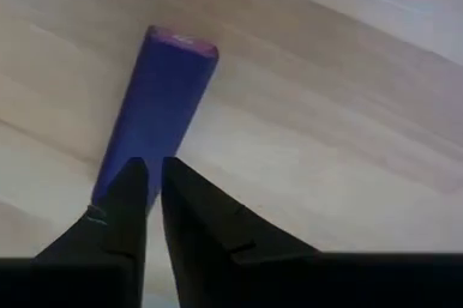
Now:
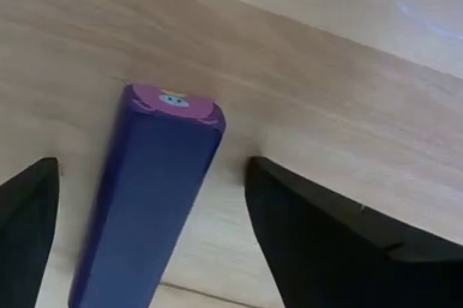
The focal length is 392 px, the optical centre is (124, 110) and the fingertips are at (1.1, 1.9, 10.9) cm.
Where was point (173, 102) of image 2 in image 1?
[181, 40]
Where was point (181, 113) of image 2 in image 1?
[185, 46]
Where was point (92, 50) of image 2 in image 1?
out of view
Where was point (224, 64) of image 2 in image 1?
[223, 15]
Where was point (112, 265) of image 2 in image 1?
[134, 144]
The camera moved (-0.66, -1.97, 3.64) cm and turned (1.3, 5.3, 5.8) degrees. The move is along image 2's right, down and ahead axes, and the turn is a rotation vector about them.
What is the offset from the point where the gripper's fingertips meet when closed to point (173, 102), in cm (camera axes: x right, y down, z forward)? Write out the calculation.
In image 1: (181, 40)
Lens distortion: small
Corrected for the turn = (181, 40) rotated by (-1.3, -5.3, -5.8) degrees = (137, 46)
Parallax in y = 46 - 102 = -56 px
Pixels from centre = 46 - 110 = -64 px
Depth = (focal length · move down - pixels from centre · move ahead) / parallax = (392 · (-1.97) - (-64) · 3.64) / (-56) = (-772.24 - (-232.96)) / (-56) = -539.28 / (-56) = 9.6 cm
Right of the camera = (x - centre x) · depth / focal length = (173 - 124) · 9.6 / 392 = 1.2 cm
Down from the camera = (y - centre y) · depth / focal length = (102 - 110) · 9.6 / 392 = -0.2 cm
Offset = (right, down, depth) - fingertips = (1.2, -0.2, 9.6) - (1.1, 1.9, 10.9) = (0.1, -2.1, -1.3) cm
Is that point where the fingertips would close? no
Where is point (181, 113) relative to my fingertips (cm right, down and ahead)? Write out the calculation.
In image 1: (185, 46)
Lens distortion: small
Corrected for the turn = (185, 46) rotated by (-1.3, -5.3, -5.8) degrees = (142, 52)
Parallax in y = 52 - 113 = -61 px
Pixels from centre = 52 - 110 = -58 px
Depth = (focal length · move down - pixels from centre · move ahead) / parallax = (392 · (-1.97) - (-58) · 3.64) / (-61) = (-772.24 - (-211.12)) / (-61) = -561.12 / (-61) = 9.2 cm
Right of the camera = (x - centre x) · depth / focal length = (181 - 124) · 9.2 / 392 = 1.3 cm
Down from the camera = (y - centre y) · depth / focal length = (113 - 110) · 9.2 / 392 = 0.1 cm
Offset = (right, down, depth) - fingertips = (1.3, 0.1, 9.2) - (1.1, 1.9, 10.9) = (0.2, -1.8, -1.7) cm
Is that point where the fingertips would close? no
